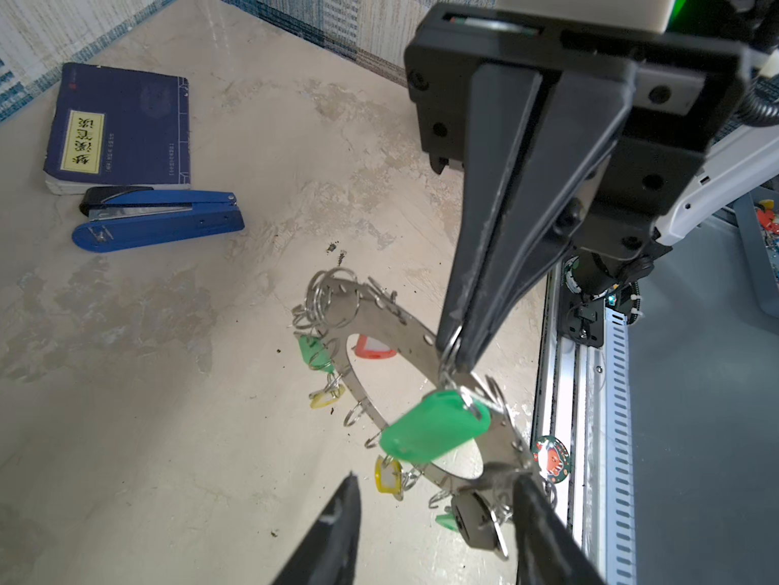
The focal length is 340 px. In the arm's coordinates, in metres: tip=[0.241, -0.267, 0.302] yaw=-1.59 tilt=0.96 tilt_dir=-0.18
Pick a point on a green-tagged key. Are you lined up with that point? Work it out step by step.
Green-tagged key: at (435, 430)
Spot straight below the gripper: (365, 487)
Offset right in the image ≈ 0.003 m
Offset up in the image ≈ 0.016 m
Image right, in the arm's axes = (cos(yaw), sin(yaw)) = (cos(-1.59), sin(-1.59)) = (-0.019, -1.000)
Image up, in the arm's axes = (-sin(yaw), cos(yaw)) = (1.000, -0.019)
Move = offset right · image right + offset up · image up = 0.003 · (-0.019, -1.000) + 0.016 · (1.000, -0.019) = (0.016, -0.003) m
New position = tip + move = (0.241, -0.267) + (0.016, -0.003) = (0.257, -0.270) m
Length of the move = √(0.016² + (-0.003)²) = 0.016 m
Lined up (within 0.02 m)? 0.016 < 0.02, so yes
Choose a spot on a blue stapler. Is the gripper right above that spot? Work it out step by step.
Blue stapler: at (157, 219)
Spot straight below the gripper: (365, 487)
Offset right in the image ≈ -0.246 m
Offset up in the image ≈ 0.241 m
Image right, in the arm's axes = (cos(yaw), sin(yaw)) = (cos(-1.59), sin(-1.59)) = (-0.019, -1.000)
Image up, in the arm's axes = (-sin(yaw), cos(yaw)) = (1.000, -0.019)
Move = offset right · image right + offset up · image up = -0.246 · (-0.019, -1.000) + 0.241 · (1.000, -0.019) = (0.246, 0.241) m
New position = tip + move = (0.241, -0.267) + (0.246, 0.241) = (0.487, -0.026) m
Length of the move = √(0.246² + 0.241²) = 0.344 m
Lined up (within 0.02 m)? 0.344 ≥ 0.02, so no
